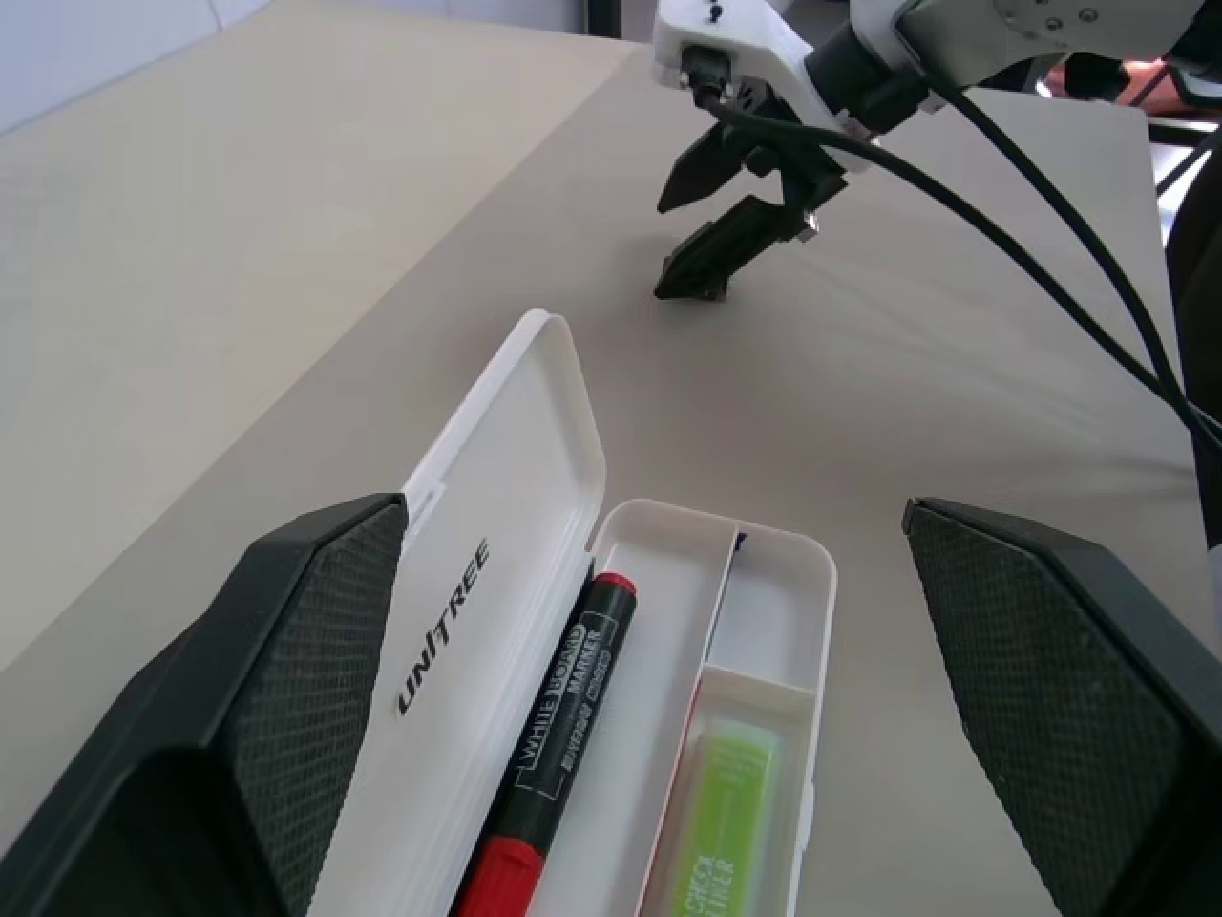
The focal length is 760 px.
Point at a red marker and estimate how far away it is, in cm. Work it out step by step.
Pixel: (552, 744)
Edges: (521, 739), (580, 761)
Apparent size = √((580 - 521)² + (761 - 739)²) = 63 px
True size ≈ 1.8 cm
Distance = focal length · true size / apparent size = 760 · 1.8 / 63 = 21.7 cm
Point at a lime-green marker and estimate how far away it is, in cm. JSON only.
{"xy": [724, 831], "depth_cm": 19.9}
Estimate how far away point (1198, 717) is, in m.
0.056
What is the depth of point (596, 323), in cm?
34.9
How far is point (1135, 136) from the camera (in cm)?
47.5
